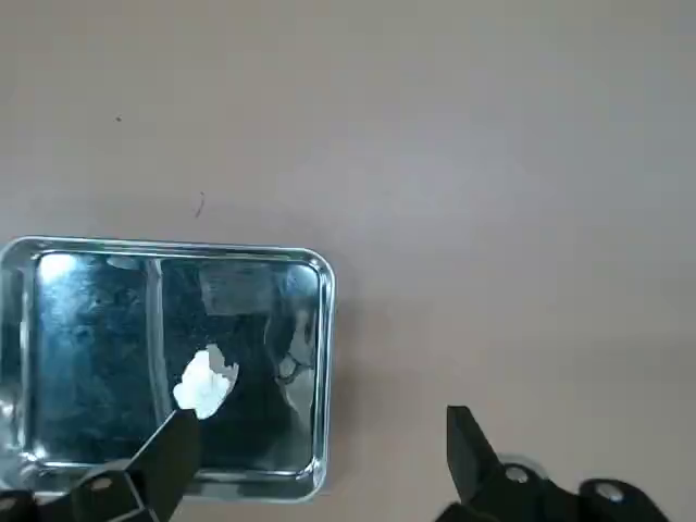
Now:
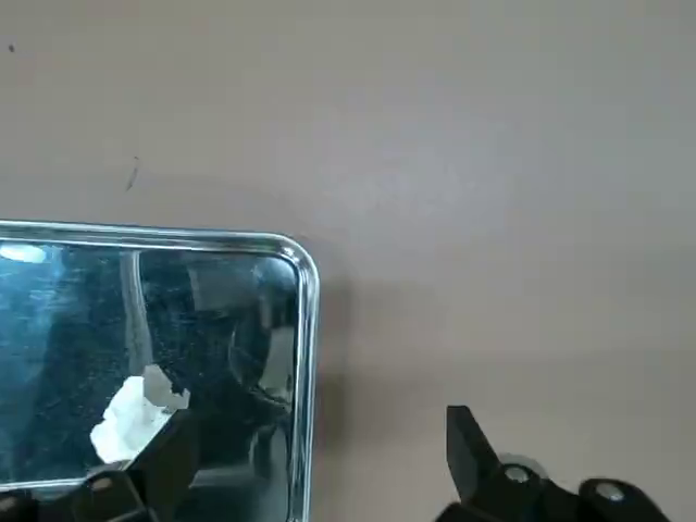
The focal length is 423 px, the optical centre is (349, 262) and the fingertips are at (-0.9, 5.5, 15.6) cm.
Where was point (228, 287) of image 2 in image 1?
[269, 288]
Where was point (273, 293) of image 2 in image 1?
[300, 293]
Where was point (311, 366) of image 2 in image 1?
[329, 354]
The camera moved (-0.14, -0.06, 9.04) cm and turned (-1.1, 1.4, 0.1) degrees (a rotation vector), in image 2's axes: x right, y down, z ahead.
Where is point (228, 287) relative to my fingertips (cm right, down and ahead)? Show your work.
In image 1: (269, 288)
Lens distortion: small
Without the rotation = (269, 288) rotated by (1.1, -1.4, -0.1) degrees = (258, 280)
Disparity in x = 258 - 228 = 30 px
Pixels from centre = 258 - 349 = -91 px
Depth = (focal length * move right - pixels from centre * move ahead) / disparity = (423 * (-0.14) - (-91) * 9.04) / 30 = (-59.22 - (-822.64)) / 30 = 763.42 / 30 = 25.4 cm
Right of the camera = (x - centre x) * depth / focal length = (228 - 349) * 25.4 / 423 = -7.3 cm
Down from the camera = (y - centre y) * depth / focal length = (287 - 262) * 25.4 / 423 = 1.5 cm
From the fingertips = (right, down, depth) - fingertips = (-7.3, 1.5, 25.4) - (-0.9, 5.5, 15.6) = (-6.4, -4.0, 9.8) cm
Is that point where the fingertips would close? no
